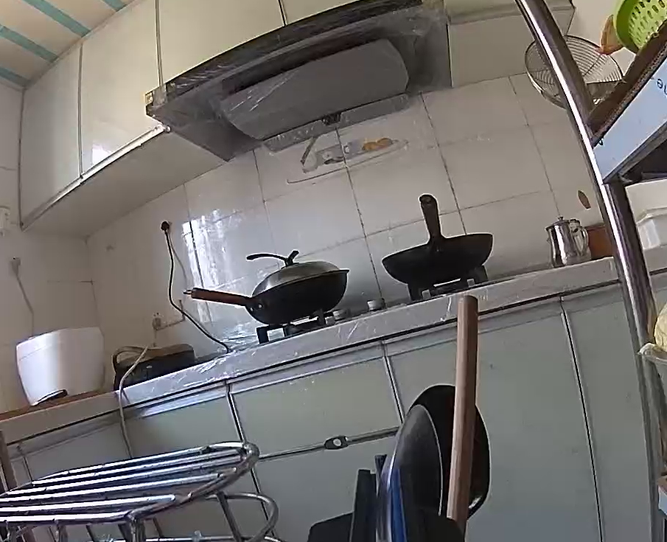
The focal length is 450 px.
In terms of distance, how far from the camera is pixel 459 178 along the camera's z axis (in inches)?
60.11

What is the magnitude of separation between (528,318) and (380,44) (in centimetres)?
91.9

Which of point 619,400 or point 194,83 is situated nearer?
point 619,400

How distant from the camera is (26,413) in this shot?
858 millimetres

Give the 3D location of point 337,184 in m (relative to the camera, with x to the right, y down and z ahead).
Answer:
(0.009, -0.317, 1.646)

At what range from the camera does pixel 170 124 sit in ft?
4.537

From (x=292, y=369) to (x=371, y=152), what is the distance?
920 millimetres

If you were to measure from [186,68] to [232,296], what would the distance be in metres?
0.818

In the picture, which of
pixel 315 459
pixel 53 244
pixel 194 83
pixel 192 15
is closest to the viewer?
pixel 315 459

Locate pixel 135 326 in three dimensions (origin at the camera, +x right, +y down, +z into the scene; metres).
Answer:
(-0.863, 0.204, 1.841)

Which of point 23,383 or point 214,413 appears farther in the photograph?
point 23,383

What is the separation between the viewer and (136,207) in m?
1.887

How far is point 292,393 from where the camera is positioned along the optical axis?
1.017 metres

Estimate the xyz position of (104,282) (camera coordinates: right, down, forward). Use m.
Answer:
(-1.061, 0.007, 1.921)

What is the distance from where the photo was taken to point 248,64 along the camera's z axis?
1.216 meters

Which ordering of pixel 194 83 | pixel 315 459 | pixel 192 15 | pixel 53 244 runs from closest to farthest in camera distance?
pixel 315 459 → pixel 194 83 → pixel 192 15 → pixel 53 244

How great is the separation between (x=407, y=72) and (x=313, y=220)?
2.059 feet

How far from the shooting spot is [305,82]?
1.384 meters

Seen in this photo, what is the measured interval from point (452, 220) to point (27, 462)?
1.445 m

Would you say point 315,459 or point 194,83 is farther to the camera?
point 194,83

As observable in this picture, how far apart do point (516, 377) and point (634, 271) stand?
1.687ft

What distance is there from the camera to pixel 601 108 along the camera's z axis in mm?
389

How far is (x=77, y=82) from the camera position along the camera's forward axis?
5.135 feet
